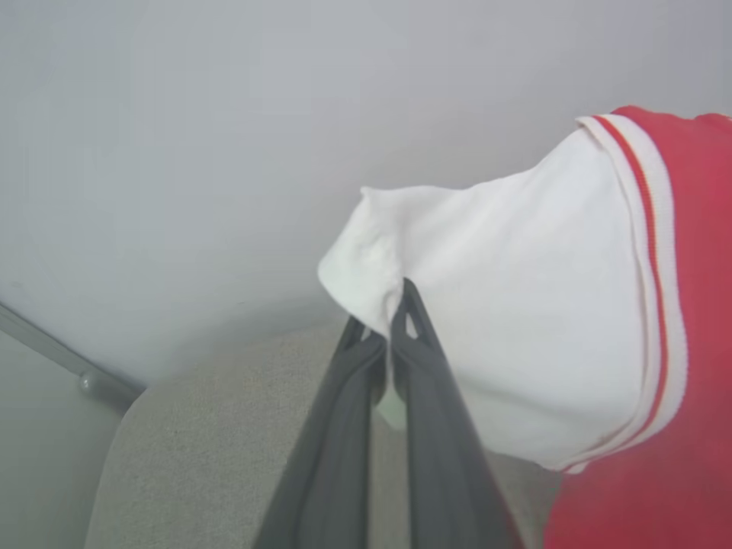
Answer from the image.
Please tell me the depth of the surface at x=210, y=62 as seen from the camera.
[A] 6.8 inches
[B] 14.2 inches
B
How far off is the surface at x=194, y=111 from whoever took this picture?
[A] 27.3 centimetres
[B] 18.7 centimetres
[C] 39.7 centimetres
C
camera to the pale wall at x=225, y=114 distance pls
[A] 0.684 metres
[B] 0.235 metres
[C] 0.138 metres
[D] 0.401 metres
D
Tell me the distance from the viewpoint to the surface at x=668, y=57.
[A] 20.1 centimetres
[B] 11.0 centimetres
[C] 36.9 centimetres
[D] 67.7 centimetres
C
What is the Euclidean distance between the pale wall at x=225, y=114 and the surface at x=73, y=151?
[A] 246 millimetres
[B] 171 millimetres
B
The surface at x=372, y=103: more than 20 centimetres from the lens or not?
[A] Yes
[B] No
A
